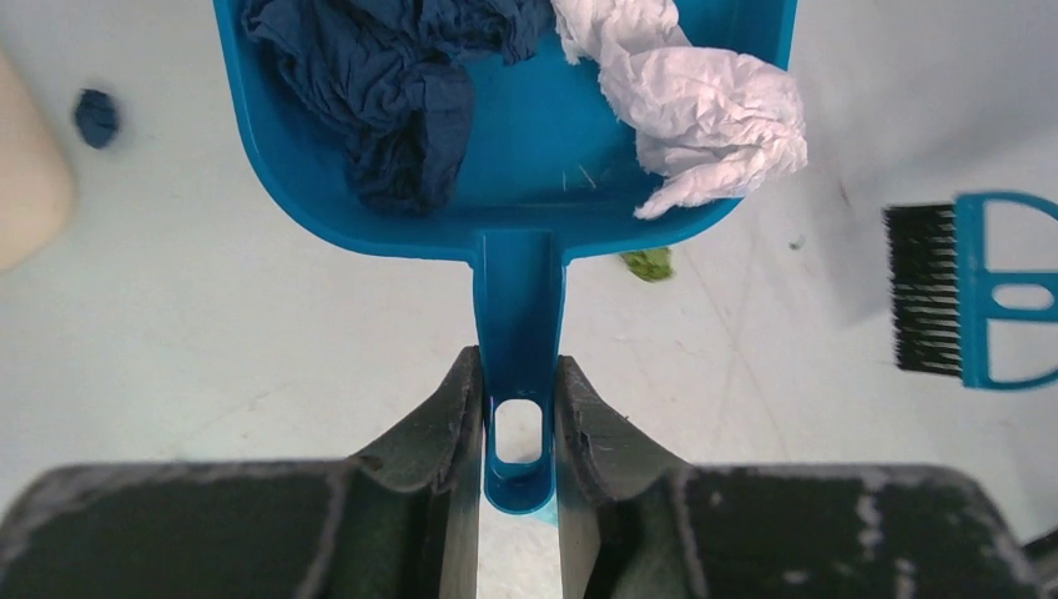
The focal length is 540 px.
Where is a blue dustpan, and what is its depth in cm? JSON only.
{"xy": [557, 184], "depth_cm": 13.7}
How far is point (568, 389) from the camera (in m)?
0.11
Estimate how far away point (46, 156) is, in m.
0.32
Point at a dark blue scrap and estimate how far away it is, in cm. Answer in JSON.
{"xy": [97, 121], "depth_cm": 33.6}
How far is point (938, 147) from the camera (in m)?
0.36
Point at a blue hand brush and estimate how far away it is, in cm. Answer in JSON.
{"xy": [946, 306], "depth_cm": 28.3}
